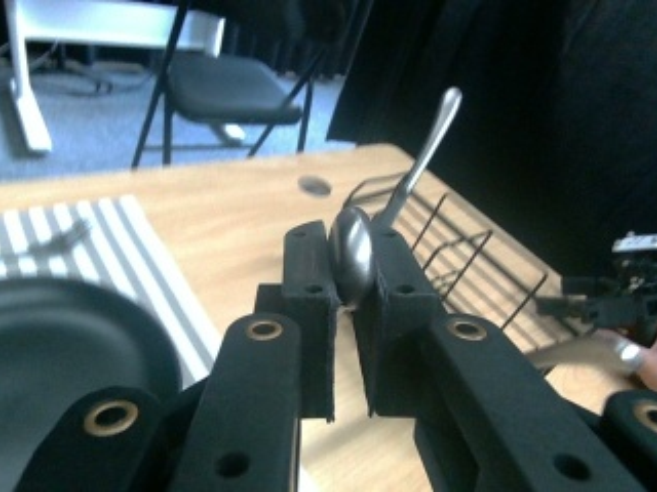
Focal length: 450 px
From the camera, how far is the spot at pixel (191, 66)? 49.1 inches
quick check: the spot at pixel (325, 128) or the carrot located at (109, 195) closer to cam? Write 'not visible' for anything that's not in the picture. not visible
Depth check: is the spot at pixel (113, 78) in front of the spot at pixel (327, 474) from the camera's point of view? No
